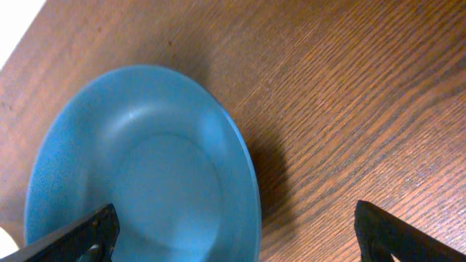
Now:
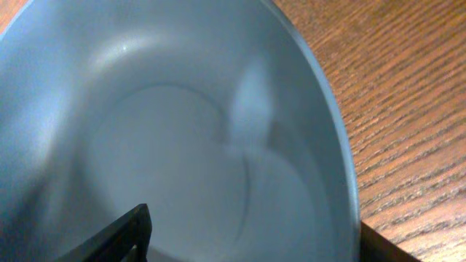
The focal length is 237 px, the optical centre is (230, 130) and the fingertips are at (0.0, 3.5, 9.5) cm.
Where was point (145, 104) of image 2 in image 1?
[148, 148]
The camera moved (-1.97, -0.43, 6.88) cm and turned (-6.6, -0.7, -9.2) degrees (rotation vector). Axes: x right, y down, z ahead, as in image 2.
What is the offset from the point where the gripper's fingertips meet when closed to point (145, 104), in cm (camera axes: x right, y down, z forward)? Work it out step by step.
Match in image 1: (148, 148)
Lens distortion: small
With the camera's turn undone = (148, 148) rotated by (6.6, 0.7, 9.2) degrees = (152, 108)
Disparity in x = 152 - 145 = 7 px, too small to triangulate
Depth by eye: about 13.2 cm
Right of the camera = (x - centre x) * depth / focal length = (145 - 230) * 13.2 / 237 = -4.7 cm
Down from the camera = (y - centre y) * depth / focal length = (104 - 130) * 13.2 / 237 = -1.4 cm
From the fingertips = (right, down, depth) - fingertips = (-4.7, -1.4, 13.2) - (0.0, 3.5, 9.5) = (-4.7, -4.9, 3.7) cm
Would closing now pinch that exact spot? no
